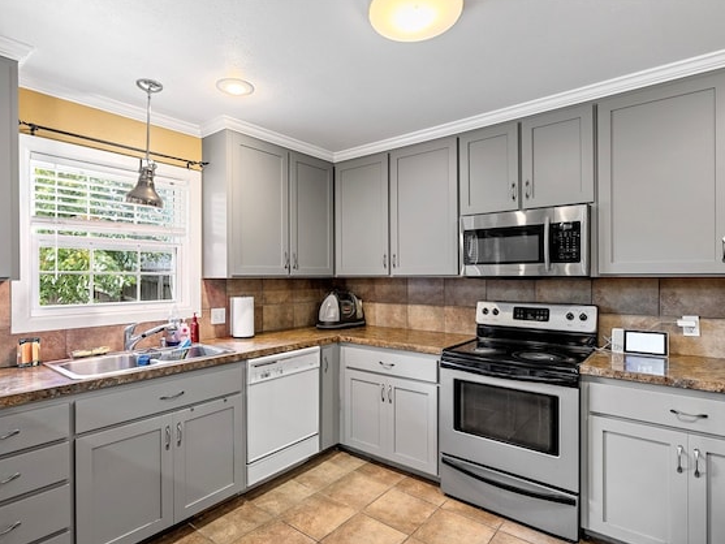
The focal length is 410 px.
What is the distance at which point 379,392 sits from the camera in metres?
2.82

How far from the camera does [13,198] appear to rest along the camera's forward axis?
180 centimetres

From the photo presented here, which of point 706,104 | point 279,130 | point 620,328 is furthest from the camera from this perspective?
point 279,130

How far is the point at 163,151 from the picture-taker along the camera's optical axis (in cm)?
267

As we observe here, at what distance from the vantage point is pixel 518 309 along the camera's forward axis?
2.79 m

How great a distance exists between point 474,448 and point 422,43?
2139mm

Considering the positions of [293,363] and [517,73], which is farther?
[293,363]

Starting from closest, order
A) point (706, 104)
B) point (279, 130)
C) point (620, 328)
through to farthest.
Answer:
point (706, 104) → point (620, 328) → point (279, 130)

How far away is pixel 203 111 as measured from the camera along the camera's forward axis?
256cm

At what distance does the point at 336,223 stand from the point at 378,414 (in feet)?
5.18

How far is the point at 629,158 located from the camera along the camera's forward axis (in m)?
2.21

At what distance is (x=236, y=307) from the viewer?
9.39 ft

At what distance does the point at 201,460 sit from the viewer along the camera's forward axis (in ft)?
7.20

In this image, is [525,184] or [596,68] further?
[525,184]

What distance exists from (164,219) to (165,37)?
1282 mm

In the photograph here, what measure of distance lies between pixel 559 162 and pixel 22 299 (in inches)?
119

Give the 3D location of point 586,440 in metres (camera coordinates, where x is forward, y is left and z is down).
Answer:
(2.06, -1.10, 0.83)

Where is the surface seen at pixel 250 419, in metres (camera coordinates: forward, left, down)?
(2.45, 0.68, 0.89)

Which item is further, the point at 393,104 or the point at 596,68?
the point at 393,104

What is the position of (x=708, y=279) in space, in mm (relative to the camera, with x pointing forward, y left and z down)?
(2271, -1867, 39)

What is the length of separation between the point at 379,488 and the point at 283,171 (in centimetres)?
230

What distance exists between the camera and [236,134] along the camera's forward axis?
9.08ft

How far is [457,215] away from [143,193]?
192 cm
